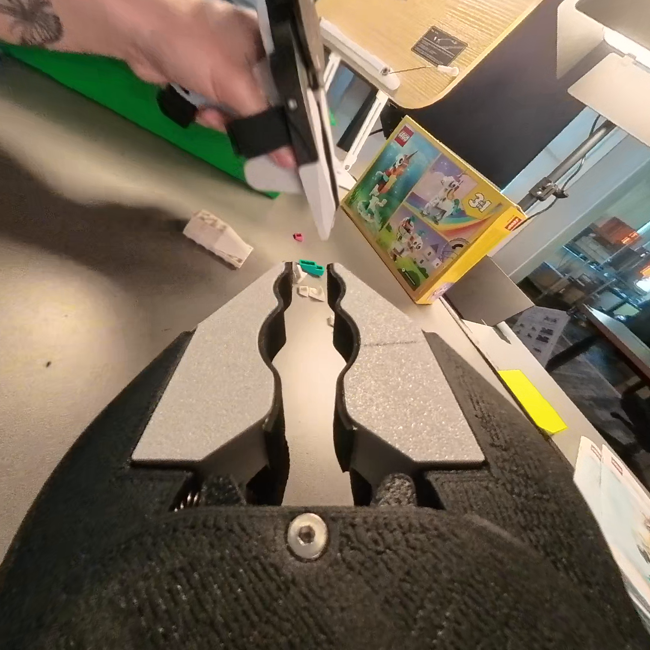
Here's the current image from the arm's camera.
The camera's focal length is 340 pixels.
Operator: Need depth of the teal brick at pixel (310, 267) from the camera.
[A] 31.1 cm
[B] 11.8 cm
[C] 19.1 cm
Robot: A
Operator: Is the bright green studded plate at pixel (113, 85) in excess of 16 cm from the lens?
[A] No
[B] Yes
Robot: B
Operator: The glossy yellow cardboard toy box at pixel (429, 215) is how far from the camera?
[A] 13.8 cm
[B] 23.4 cm
[C] 39.5 cm
[D] 66.8 cm
Robot: C
Operator: What margin of depth does the pink brick at pixel (298, 237) have over point (415, 617)?
[A] 29.8 cm
[B] 16.4 cm
Robot: A
Operator: What's the distance from my viewpoint to point (277, 49)?
[A] 5.5 cm
[B] 17.6 cm
[C] 9.8 cm
Robot: B
Operator: Give me the range from the camera to point (447, 271).
[A] 38.5 cm
[B] 108.9 cm
[C] 64.7 cm
[D] 183.1 cm
Robot: A
Operator: nearer the camera? point (90, 130) or point (385, 425)
[A] point (385, 425)
[B] point (90, 130)
Robot: A
Operator: Relative to the camera, is point (26, 88) farther off than point (309, 110)?
[A] No
[B] Yes
Robot: B
